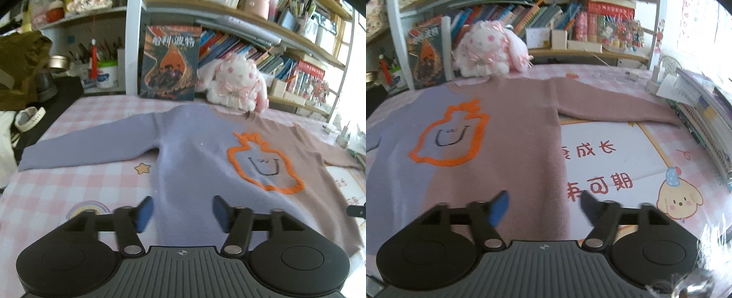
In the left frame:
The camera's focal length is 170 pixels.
**Question:** Checking: how far is pixel column 239, row 48 from my camera right now (centimetres)? Tell me briefly.
**Answer:** Pixel column 239, row 48 sits 50.5 cm from the camera.

**Question:** Estimate depth: the plush rabbit at column 233, row 84. Report lengths in centimetres. Answer in a sentence.
**Answer:** The plush rabbit at column 233, row 84 lies at roughly 45.6 cm from the camera.

**Question:** is pixel column 83, row 180 closer than 30 cm to the camera
(yes/no)
**Answer:** Yes

**Question:** whats closer to the camera the sweater at column 195, row 146 or the pink checked worktop at column 68, row 183
Answer in a sentence.
**Answer:** Between the sweater at column 195, row 146 and the pink checked worktop at column 68, row 183, the one more in the foreground is the pink checked worktop.

**Question:** What's the 3D distance the plush rabbit at column 233, row 84 to the pink checked worktop at column 68, row 183 (centimetres)? Answer in a sentence.
**Answer:** Going straight from the plush rabbit at column 233, row 84 to the pink checked worktop at column 68, row 183 covers 47.6 cm.

**Question:** I want to know how far pixel column 83, row 155 is from the camera. Report lengths in centimetres. Answer in a sentence.
**Answer:** Seen from the camera, pixel column 83, row 155 lies at a depth of 27.0 cm.

**Question:** Please compute the straight-line distance between pixel column 239, row 48 and pixel column 221, row 141. Report lengths in centimetres. Answer in a sentence.
**Answer:** The direct distance between pixel column 239, row 48 and pixel column 221, row 141 works out to 42.5 cm.

**Question:** What depth does the camera see pixel column 108, row 40 at (centimetres)? Answer in a sentence.
**Answer:** Measured from the camera, pixel column 108, row 40 is 57.9 cm away.

